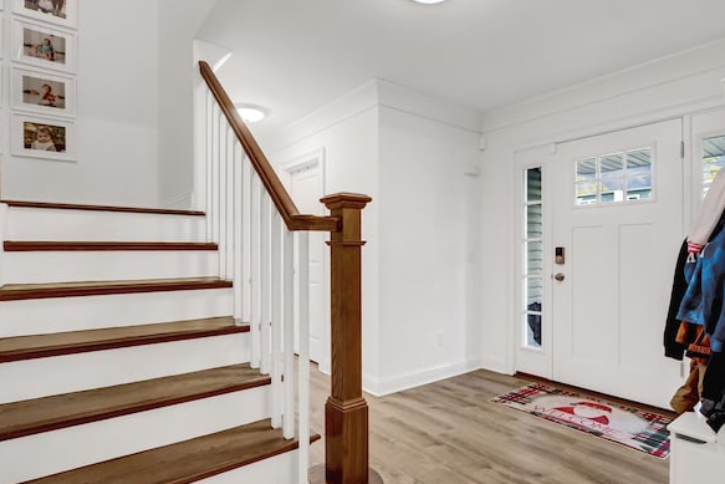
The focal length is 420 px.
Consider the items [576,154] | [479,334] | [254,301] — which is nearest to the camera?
[254,301]

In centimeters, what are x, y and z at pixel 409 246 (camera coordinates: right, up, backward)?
(39, -4, -343)

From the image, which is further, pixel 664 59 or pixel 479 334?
pixel 479 334

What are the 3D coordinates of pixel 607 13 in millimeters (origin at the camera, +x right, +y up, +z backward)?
(1354, 1262, -2343)

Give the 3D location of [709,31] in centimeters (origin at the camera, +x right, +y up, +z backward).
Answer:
(206, 125, -251)

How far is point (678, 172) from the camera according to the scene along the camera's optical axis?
110 inches

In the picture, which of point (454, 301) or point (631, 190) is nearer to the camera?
point (631, 190)

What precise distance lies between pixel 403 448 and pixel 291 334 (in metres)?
1.25

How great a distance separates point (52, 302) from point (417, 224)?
252 cm

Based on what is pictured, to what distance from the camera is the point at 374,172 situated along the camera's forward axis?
10.7ft

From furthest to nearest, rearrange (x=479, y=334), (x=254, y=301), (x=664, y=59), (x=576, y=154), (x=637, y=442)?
(x=479, y=334), (x=576, y=154), (x=664, y=59), (x=637, y=442), (x=254, y=301)

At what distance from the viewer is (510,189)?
12.3ft

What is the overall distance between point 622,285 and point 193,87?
323 cm

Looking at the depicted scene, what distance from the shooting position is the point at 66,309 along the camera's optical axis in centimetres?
162

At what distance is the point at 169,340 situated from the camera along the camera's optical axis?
1.62 metres

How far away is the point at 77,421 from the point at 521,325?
330 cm

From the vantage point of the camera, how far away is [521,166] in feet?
12.1

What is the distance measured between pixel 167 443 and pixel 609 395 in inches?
119

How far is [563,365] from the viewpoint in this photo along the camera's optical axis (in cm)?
336

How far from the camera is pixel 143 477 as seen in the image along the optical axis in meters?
1.26

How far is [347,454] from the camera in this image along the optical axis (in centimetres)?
143

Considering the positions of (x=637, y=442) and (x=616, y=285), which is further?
(x=616, y=285)

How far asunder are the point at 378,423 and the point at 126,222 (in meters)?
1.88
